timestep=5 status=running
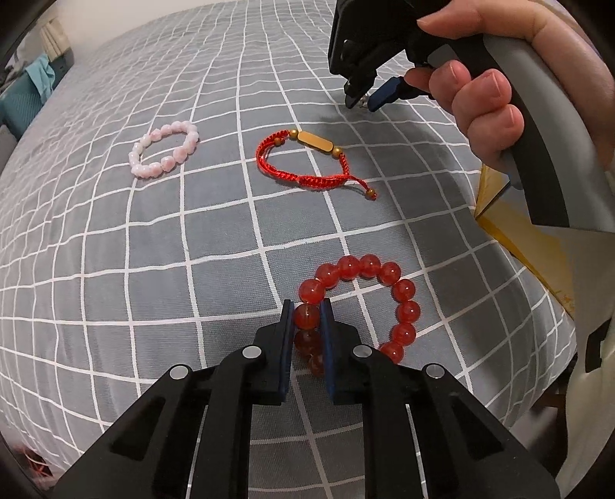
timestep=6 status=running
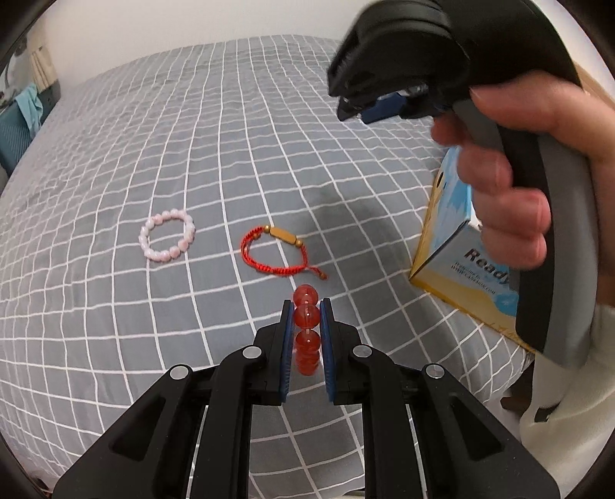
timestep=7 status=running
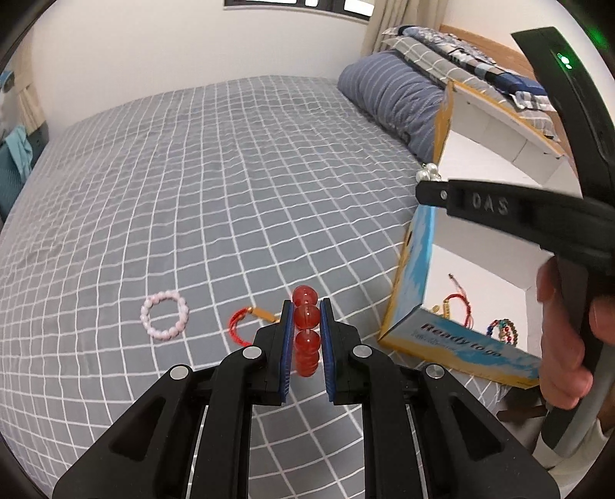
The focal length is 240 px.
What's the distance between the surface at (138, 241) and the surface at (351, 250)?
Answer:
364mm.
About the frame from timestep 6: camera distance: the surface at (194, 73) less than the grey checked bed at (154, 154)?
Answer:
Nope.
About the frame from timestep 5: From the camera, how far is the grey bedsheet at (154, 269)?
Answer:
131mm.
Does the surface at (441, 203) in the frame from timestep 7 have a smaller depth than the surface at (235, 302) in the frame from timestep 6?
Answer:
Yep.
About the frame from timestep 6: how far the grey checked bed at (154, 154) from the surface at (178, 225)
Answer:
191mm.
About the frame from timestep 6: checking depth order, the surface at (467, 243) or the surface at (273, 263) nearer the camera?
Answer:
The surface at (467, 243).
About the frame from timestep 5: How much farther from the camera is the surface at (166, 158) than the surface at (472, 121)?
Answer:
79mm.
